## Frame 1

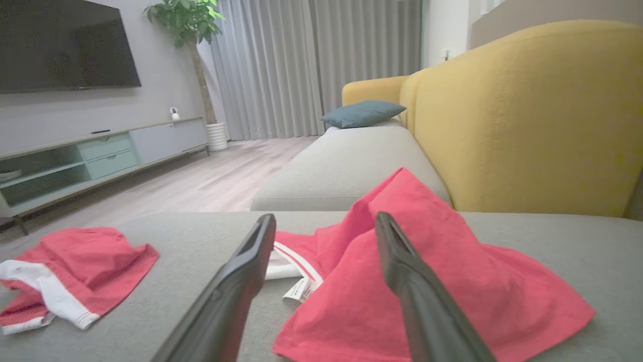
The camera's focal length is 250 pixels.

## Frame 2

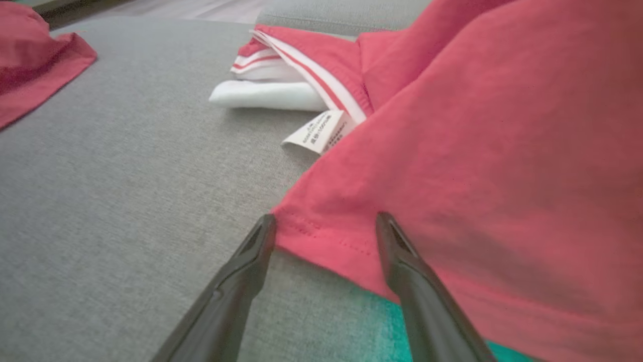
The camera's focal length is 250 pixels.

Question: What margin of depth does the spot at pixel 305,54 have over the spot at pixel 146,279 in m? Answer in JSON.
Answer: {"value_m": 0.06}

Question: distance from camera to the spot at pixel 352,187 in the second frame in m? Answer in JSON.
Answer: {"value_m": 0.11}

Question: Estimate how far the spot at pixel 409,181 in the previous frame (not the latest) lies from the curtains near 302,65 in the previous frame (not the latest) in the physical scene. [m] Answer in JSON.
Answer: {"value_m": 3.79}

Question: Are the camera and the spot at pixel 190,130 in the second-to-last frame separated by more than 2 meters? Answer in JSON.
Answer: {"value": true}

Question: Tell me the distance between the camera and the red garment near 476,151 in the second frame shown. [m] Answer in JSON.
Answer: {"value_m": 0.09}

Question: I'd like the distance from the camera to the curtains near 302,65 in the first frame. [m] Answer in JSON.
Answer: {"value_m": 3.51}

